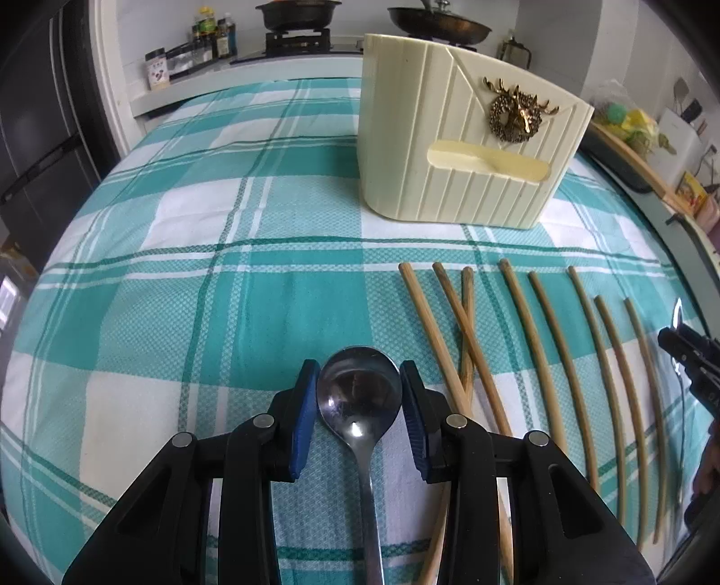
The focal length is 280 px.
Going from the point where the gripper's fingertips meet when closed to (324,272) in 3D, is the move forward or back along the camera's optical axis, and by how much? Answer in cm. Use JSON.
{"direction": "forward", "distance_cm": 2.7}

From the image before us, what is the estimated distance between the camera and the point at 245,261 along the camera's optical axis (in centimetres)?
16.0

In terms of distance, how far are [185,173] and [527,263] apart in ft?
1.044

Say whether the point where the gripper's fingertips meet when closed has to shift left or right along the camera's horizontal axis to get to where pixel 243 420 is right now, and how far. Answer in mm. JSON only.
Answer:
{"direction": "left", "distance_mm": 51}

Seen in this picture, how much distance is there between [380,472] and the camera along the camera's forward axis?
10.0 cm

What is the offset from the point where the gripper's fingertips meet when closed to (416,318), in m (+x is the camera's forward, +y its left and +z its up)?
(0.014, -0.032, 0.024)

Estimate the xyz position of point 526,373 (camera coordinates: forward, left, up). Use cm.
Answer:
(12.8, -9.2, -4.1)

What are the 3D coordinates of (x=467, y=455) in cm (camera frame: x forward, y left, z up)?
(6.1, -2.9, -4.2)

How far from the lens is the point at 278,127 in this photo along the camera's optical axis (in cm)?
28.1

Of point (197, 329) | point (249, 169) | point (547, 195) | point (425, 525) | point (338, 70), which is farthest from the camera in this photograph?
point (338, 70)

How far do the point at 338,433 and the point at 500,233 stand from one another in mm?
181

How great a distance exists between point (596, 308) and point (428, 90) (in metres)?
0.194

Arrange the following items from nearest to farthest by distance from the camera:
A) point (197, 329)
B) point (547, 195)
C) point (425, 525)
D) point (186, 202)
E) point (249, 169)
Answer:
point (425, 525) < point (197, 329) < point (547, 195) < point (186, 202) < point (249, 169)

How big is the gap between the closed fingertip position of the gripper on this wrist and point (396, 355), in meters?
0.020

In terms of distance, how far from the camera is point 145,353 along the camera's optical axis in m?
0.121

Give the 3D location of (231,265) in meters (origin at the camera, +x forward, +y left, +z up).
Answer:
(0.157, 0.078, 0.020)

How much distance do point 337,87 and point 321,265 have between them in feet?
1.447

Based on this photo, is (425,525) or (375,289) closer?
(425,525)

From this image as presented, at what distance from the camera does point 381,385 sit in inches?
3.99

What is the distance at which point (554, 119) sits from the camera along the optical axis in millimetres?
112

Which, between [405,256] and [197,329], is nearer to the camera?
[197,329]

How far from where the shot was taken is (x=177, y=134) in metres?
0.296

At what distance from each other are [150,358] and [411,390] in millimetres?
135

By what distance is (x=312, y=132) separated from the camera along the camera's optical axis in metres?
0.271

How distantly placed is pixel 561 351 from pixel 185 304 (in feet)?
0.742

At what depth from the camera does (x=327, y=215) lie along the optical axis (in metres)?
0.187

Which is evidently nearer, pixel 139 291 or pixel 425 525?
pixel 425 525
